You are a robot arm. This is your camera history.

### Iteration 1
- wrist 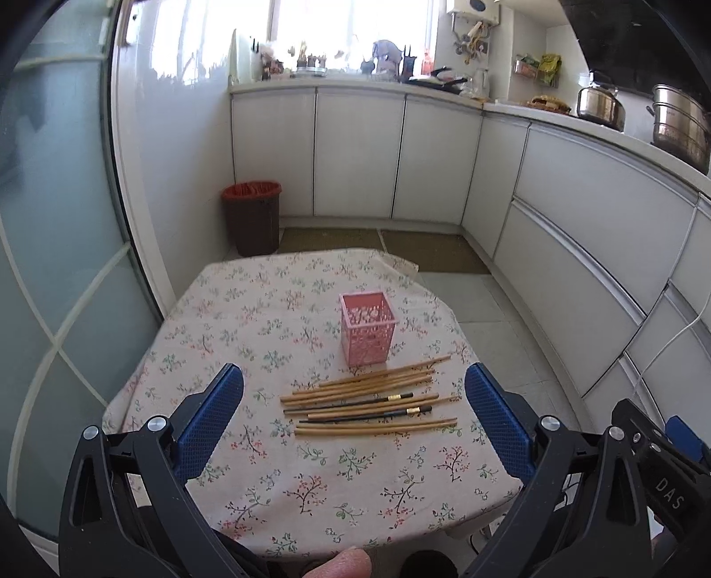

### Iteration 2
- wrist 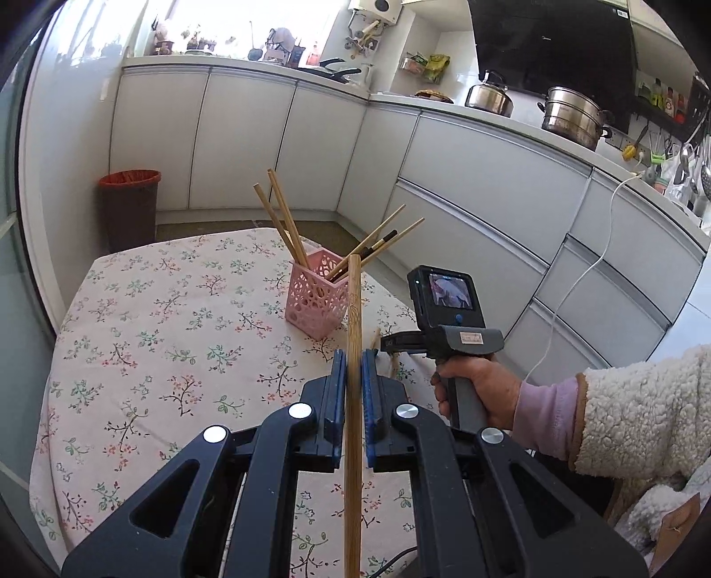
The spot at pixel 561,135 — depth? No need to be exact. Depth: 26 in.
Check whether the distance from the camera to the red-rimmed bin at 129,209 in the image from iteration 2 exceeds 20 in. yes
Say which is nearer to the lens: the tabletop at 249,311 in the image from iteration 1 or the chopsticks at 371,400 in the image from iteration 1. It's the chopsticks.
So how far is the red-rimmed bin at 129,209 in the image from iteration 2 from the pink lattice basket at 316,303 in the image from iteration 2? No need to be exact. Estimated: 32 in.
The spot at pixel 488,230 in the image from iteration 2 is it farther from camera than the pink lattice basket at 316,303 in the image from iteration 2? yes
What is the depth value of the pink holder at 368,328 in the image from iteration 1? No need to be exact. The pink holder at 368,328 in the image from iteration 1 sits about 15 in away.
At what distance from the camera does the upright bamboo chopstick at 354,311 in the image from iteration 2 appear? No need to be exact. Around 5 in.
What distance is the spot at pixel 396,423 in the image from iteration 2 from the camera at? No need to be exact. Looks like 3 in.
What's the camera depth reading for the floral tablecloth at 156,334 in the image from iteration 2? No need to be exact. Roughly 11 in from the viewpoint.
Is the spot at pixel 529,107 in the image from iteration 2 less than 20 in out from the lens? no
